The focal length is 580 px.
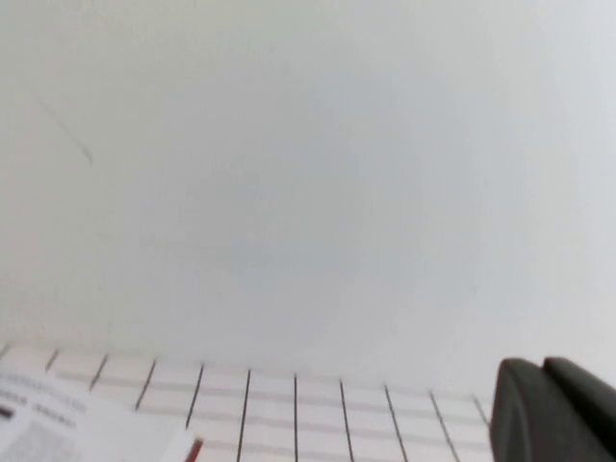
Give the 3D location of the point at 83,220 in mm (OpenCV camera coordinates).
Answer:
(-208, -21, 547)

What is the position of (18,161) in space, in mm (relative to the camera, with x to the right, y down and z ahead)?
(-258, -74, 528)

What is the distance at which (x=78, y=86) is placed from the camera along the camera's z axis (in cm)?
50.6

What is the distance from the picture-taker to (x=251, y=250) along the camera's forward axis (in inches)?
21.96

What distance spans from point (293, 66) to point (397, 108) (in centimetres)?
9.8

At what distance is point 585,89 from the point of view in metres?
0.512

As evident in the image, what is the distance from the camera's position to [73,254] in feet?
1.831

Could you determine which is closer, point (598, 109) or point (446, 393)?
point (598, 109)

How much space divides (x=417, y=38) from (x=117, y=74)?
25.6 cm

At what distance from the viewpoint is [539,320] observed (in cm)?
58.7

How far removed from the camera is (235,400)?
1.804 ft

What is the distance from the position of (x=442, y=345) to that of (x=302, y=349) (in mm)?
142

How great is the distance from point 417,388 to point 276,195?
0.254 metres

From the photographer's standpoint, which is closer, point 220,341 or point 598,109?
point 598,109

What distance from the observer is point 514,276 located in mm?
570

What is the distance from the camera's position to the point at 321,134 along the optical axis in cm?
52.1

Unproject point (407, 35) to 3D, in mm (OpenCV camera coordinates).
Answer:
(85, -176, 494)

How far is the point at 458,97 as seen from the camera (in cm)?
51.2

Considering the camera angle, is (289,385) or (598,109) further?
(289,385)

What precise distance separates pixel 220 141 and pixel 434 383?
0.330 meters

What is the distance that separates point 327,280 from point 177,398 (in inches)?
7.00
